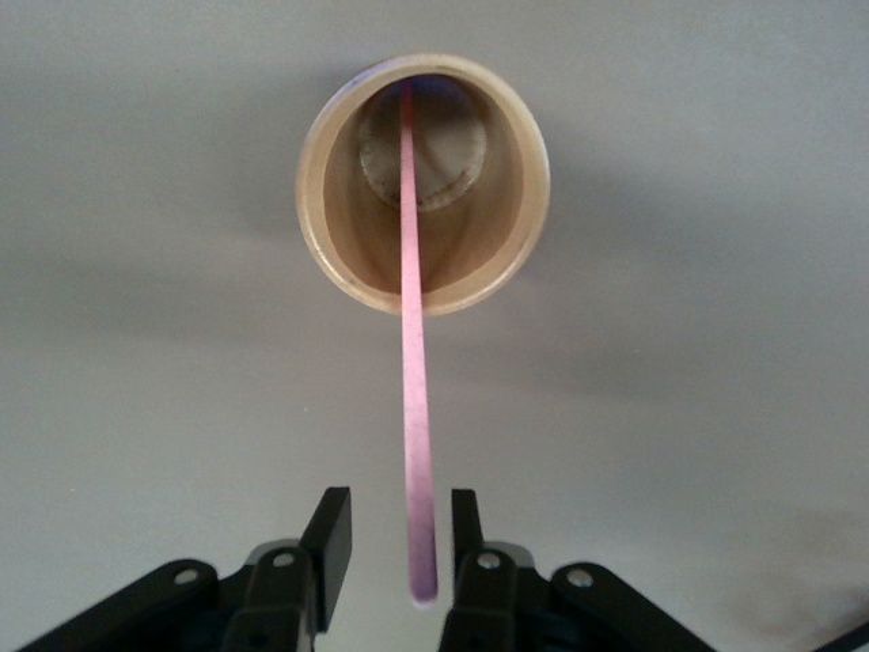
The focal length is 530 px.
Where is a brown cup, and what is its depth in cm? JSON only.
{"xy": [481, 159], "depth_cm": 27.4}
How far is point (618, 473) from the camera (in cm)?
38.9
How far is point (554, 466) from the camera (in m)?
0.383
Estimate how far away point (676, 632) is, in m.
0.093
